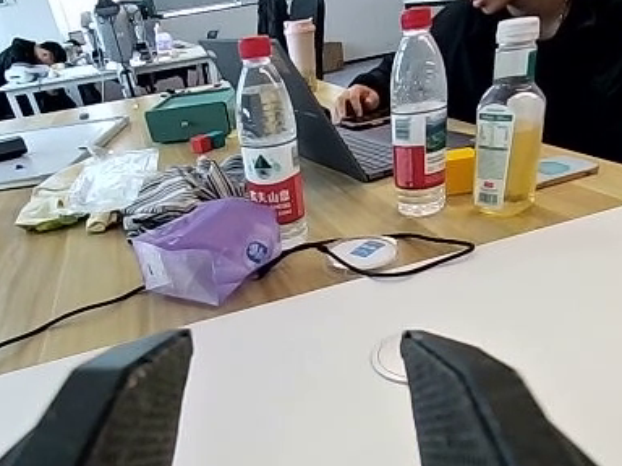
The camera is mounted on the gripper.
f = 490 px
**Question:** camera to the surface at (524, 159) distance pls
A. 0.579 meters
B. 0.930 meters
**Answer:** A

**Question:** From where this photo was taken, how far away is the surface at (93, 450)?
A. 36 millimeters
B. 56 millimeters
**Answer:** B

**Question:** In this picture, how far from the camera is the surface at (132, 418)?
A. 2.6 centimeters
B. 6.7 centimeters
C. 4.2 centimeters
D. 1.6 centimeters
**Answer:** B

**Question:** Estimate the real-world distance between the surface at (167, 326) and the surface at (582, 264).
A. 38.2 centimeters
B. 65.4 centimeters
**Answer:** A

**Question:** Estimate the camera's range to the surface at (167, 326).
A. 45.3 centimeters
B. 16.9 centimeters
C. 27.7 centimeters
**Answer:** A

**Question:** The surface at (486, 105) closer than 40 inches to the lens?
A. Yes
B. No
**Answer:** A

